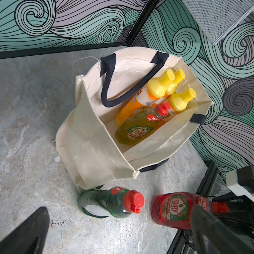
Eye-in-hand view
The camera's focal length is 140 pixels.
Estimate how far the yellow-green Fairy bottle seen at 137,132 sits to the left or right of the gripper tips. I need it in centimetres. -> 5.4 cm right.
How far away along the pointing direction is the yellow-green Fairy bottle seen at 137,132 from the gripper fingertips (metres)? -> Approx. 0.324 m.
